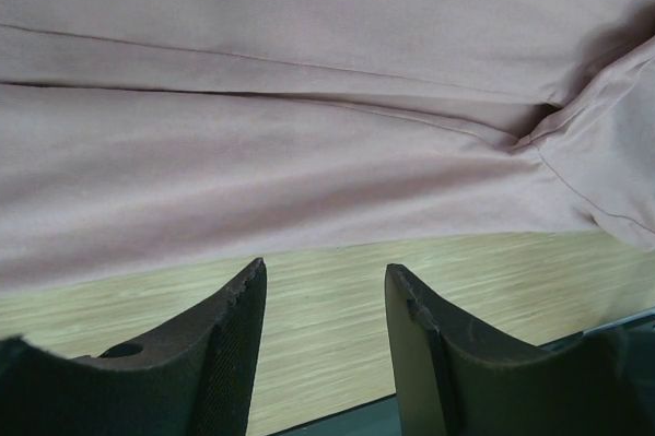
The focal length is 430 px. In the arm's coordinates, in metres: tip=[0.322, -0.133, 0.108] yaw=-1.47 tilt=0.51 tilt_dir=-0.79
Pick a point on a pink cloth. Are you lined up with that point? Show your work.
Pink cloth: pixel (376, 95)
Going straight down, the gripper lands at: (260, 164)
Offset right in the picture: about 0.064 m
Offset up in the picture: about 0.028 m
Picture right, in the arm's axes = (cos(yaw), sin(yaw)) = (cos(-1.47), sin(-1.47)) = (0.101, -0.995)
Picture up, in the arm's axes = (-sin(yaw), cos(yaw)) = (0.995, 0.101)
Move = offset right * picture right + offset up * picture up = 0.064 * (0.101, -0.995) + 0.028 * (0.995, 0.101) = (0.034, -0.061) m
Goal = tip + move = (0.322, -0.133) + (0.034, -0.061) = (0.356, -0.194) m
Length of the move = sqrt(0.034^2 + (-0.061)^2) = 0.070 m
Lined up (within 0.02 m)? 0.070 >= 0.02, so no
